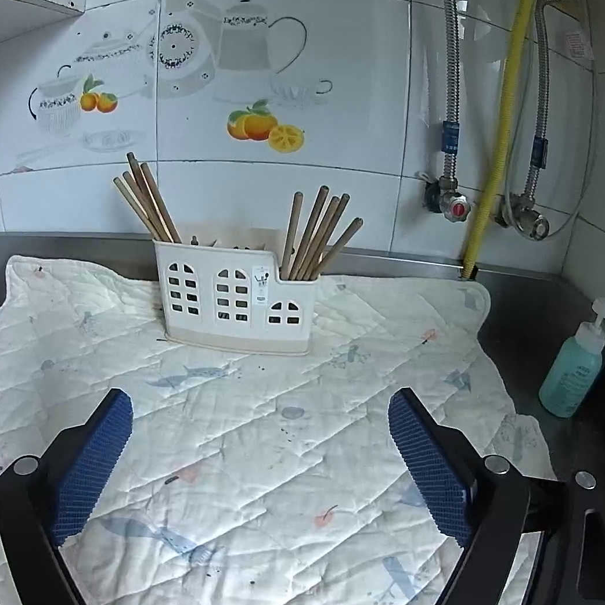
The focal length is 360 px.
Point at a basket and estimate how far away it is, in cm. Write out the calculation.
Pixel: (224, 295)
Edge pixels: (160, 282), (315, 296)
Apparent size = sqrt((315 - 160)^2 + (296 - 282)^2) = 156 px
True size ≈ 18.6 cm
Distance = focal length * true size / apparent size = 360 * 18.6 / 156 = 42.9 cm
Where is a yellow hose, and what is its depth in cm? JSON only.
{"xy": [506, 117], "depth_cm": 32.0}
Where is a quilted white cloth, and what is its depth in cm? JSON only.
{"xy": [260, 515], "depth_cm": 25.0}
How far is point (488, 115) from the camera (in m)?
0.36
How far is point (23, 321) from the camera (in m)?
0.48
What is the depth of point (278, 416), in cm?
35.2
